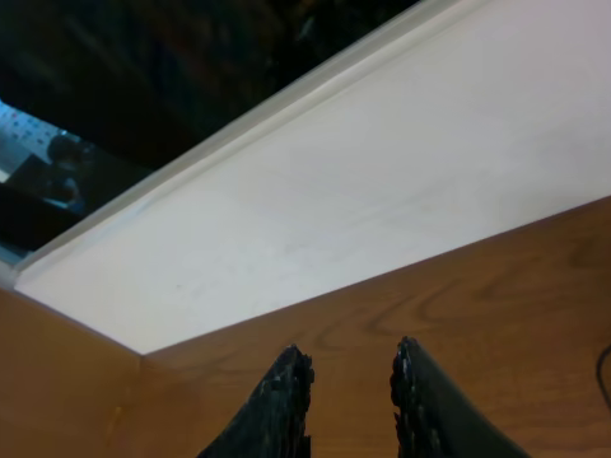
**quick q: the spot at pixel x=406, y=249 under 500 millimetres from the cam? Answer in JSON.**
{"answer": false}

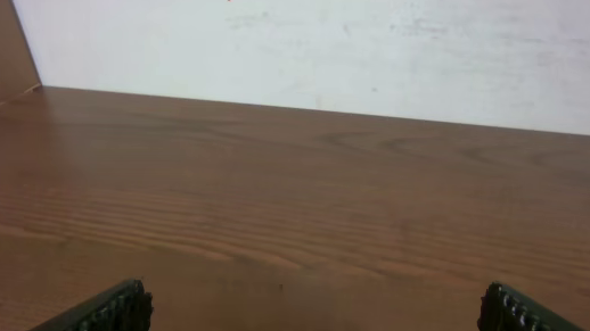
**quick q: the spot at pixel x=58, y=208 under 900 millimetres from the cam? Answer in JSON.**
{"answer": true}

